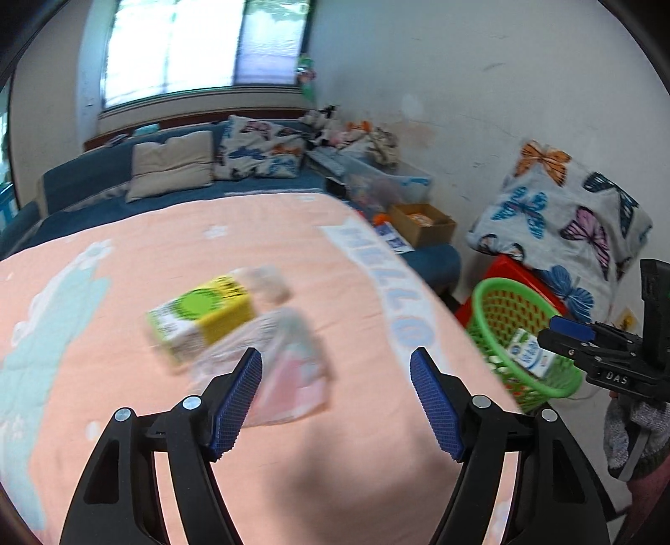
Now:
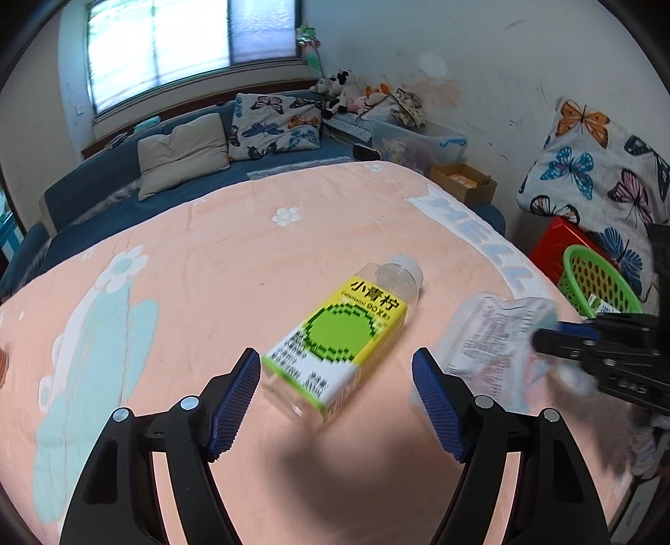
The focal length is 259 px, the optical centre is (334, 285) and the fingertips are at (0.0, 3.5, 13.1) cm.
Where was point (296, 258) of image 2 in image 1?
[207, 263]
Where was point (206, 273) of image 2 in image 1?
[146, 265]
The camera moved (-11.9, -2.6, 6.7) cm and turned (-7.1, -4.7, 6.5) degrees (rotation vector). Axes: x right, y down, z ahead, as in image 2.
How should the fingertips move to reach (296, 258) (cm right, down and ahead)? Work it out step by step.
Match in image 1: (207, 263)
Lens distortion: too large to triangulate
Depth by eye ≈ 28.1 cm
Right of the camera = (x − centre x) × depth / focal length = (296 − 334) × 28.1 / 259 = -4.1 cm
Down from the camera = (y − centre y) × depth / focal length = (258 − 285) × 28.1 / 259 = -2.9 cm
Offset = (right, down, depth) − fingertips = (-4.1, -2.9, 28.1) − (0.0, 3.5, 13.1) = (-4.1, -6.4, 15.0) cm
Between the fingers? no
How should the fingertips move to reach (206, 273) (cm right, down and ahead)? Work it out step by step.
Match in image 1: (146, 265)
Lens distortion: too large to triangulate
Depth by eye ≈ 26.7 cm
Right of the camera ≈ -14.4 cm
Down from the camera ≈ -1.4 cm
Offset = (right, down, depth) − fingertips = (-14.4, -1.4, 26.7) − (0.0, 3.5, 13.1) = (-14.4, -4.9, 13.6) cm
Between the fingers? no
